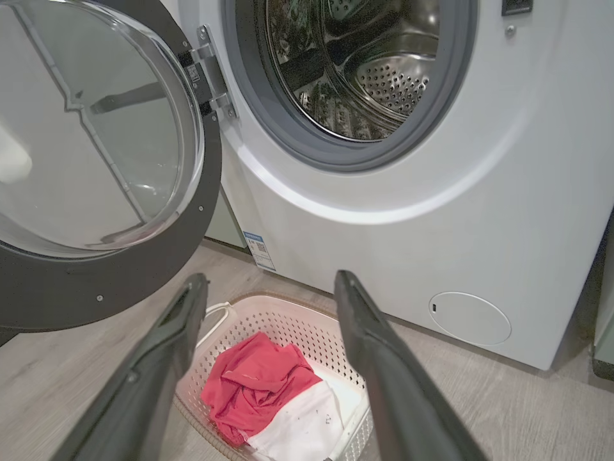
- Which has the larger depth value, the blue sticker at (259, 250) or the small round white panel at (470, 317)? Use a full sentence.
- Ranking the blue sticker at (259, 250) and the small round white panel at (470, 317) by depth, the farther comes out as the blue sticker.
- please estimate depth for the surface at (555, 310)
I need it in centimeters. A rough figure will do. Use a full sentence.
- Seen from the camera, the surface at (555, 310) lies at a depth of 41 cm.
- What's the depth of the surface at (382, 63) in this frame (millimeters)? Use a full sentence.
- The estimated depth of the surface at (382, 63) from the camera is 680 mm.
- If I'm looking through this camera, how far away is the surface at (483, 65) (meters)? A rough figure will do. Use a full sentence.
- From the viewpoint of this photo, the surface at (483, 65) is 0.31 m away.
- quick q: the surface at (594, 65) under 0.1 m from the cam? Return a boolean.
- False
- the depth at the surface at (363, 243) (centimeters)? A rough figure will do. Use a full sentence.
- In this image, the depth of the surface at (363, 243) is roughly 54 cm.
